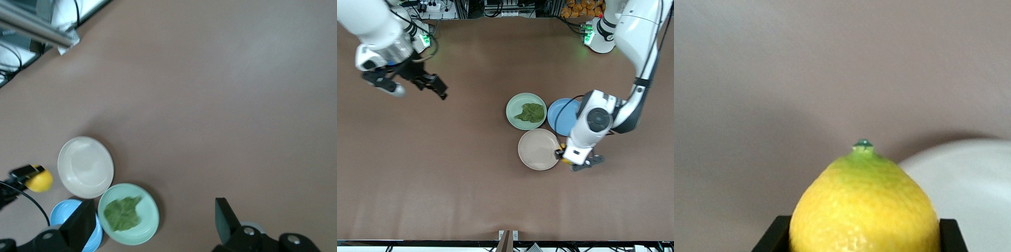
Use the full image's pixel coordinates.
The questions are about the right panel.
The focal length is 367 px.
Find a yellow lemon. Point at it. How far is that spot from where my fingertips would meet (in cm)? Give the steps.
Where the fingertips would meet: pixel (866, 245), depth: about 16.4 cm
Yellow lemon: pixel (865, 240), depth: about 12.4 cm
Forward = object depth - fingertip depth = 12.4 - 16.4 = -4.0 cm
Right of the fingertips: about 0.2 cm
Down from the fingertips: about -1.7 cm
Total distance = sqrt(forward^2 + right^2 + down^2) = sqrt((-4.0)^2 + 0.2^2 + (-1.7)^2) = 4.4 cm
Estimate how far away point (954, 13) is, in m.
0.241
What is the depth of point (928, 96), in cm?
24.5
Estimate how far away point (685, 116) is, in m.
0.241
